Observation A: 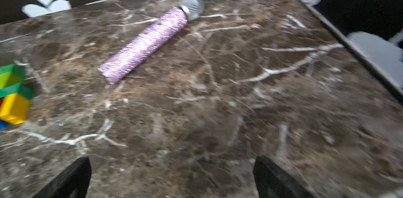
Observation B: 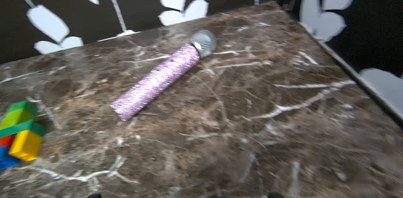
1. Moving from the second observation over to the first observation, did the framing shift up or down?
Down.
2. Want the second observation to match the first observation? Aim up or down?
Down.
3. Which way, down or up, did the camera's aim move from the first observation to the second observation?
Up.
